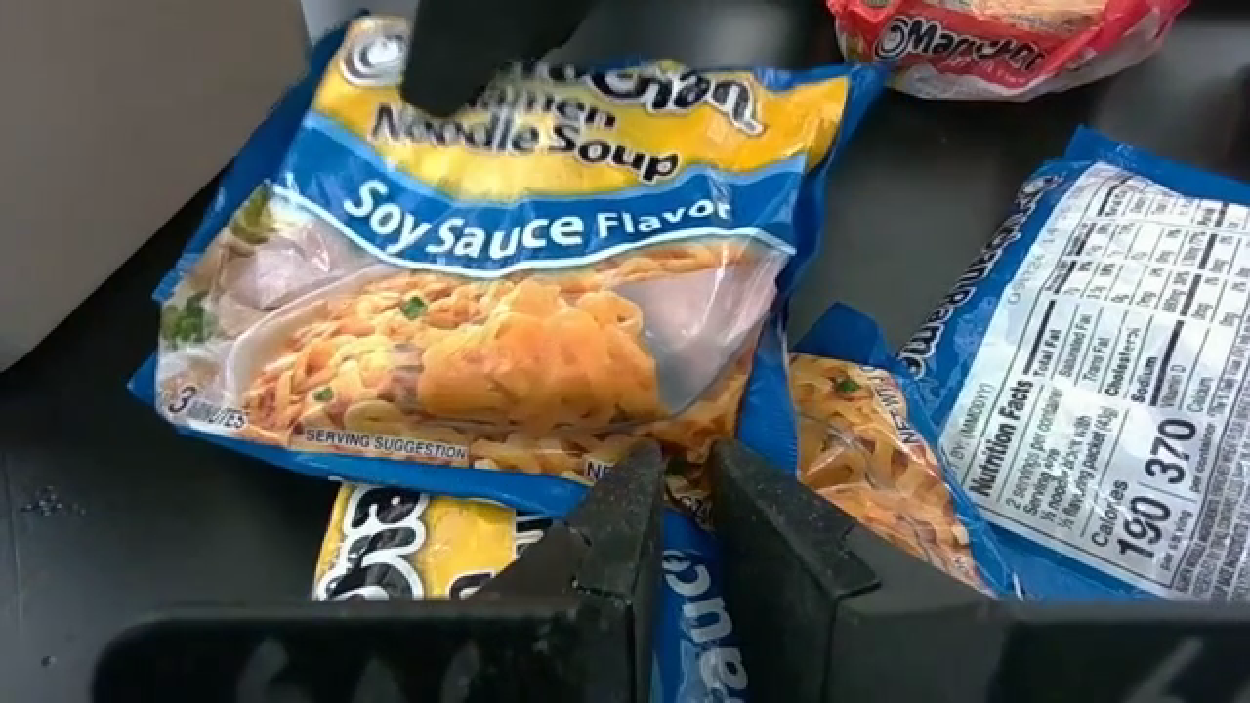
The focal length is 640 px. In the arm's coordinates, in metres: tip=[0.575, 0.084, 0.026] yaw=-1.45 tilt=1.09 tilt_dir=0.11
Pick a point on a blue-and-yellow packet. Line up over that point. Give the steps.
Blue-and-yellow packet: pixel (471, 291)
Where the gripper would land: (689, 468)
Gap right in the picture ≈ -0.037 m
Gap up in the picture ≈ 0.021 m
Picture right, in the arm's axes = (cos(yaw), sin(yaw)) = (cos(-1.45), sin(-1.45)) = (0.121, -0.993)
Picture up, in the arm's axes = (-sin(yaw), cos(yaw)) = (0.993, 0.121)
Move = gap right * picture right + gap up * picture up = -0.037 * (0.121, -0.993) + 0.021 * (0.993, 0.121) = (0.016, 0.039) m
New position = tip + move = (0.575, 0.084) + (0.016, 0.039) = (0.591, 0.123) m
Distance to move = sqrt(0.016^2 + 0.039^2) = 0.042 m
Lined up to begin with (within 0.02 m)? 0.042 >= 0.02, so no
